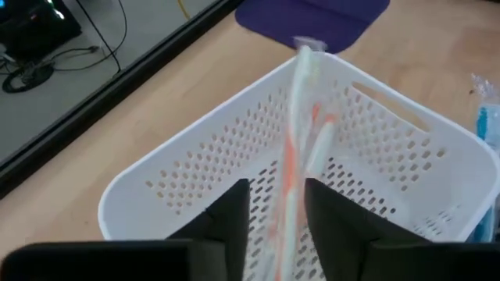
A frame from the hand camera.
Question: Is the orange-and-white toothbrush at 291,160 leftwards compared to the claw? Reply YES or NO.
Answer: NO

Question: Tool tip moves 30mm along its heading. Still short of the orange-and-white toothbrush at 291,160 afterwards? Reply YES or NO.
Answer: YES

